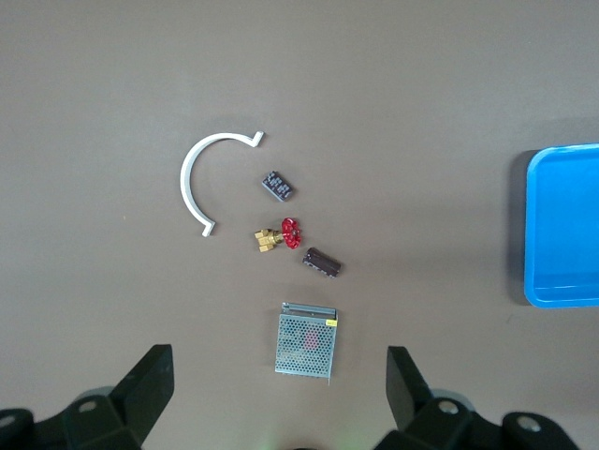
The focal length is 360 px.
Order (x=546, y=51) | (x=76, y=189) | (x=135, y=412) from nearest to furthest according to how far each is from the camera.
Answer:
(x=135, y=412) → (x=546, y=51) → (x=76, y=189)

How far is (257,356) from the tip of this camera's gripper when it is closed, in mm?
545

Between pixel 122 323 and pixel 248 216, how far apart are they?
32.1 centimetres

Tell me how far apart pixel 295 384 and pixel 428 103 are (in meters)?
0.549

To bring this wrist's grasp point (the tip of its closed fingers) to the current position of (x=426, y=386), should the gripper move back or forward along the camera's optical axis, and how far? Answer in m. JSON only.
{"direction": "back", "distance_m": 0.045}

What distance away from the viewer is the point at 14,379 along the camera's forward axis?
2.331ft

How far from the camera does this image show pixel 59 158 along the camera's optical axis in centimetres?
63.1

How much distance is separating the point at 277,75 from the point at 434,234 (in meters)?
0.373

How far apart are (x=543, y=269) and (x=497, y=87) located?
31.4cm

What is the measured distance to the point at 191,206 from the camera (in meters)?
0.609

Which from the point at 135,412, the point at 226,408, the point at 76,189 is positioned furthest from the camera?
the point at 226,408

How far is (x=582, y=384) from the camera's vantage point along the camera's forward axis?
64.9 cm

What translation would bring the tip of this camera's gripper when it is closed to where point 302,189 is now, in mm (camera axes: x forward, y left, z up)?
(454, -11, 129)

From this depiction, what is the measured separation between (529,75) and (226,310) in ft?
2.097

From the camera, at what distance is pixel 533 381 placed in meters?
0.653

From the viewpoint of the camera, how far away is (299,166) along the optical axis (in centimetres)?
61.2

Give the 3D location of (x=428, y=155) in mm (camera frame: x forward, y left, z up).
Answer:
(597, -207, 121)

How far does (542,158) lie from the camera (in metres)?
0.582

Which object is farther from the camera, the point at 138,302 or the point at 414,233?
the point at 138,302

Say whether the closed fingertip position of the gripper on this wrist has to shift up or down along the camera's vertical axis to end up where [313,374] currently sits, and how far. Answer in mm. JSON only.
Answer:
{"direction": "down", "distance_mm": 194}

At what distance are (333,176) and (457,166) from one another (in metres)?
0.204

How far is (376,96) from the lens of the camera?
58.5 cm

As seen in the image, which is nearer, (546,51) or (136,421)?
(136,421)

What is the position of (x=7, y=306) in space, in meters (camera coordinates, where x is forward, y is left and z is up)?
(0.684, 0.562, -0.147)

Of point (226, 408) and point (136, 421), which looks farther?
point (226, 408)

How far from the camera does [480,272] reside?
625 millimetres

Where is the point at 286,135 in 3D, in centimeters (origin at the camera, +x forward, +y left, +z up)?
(60.4, 2.6, 15.5)
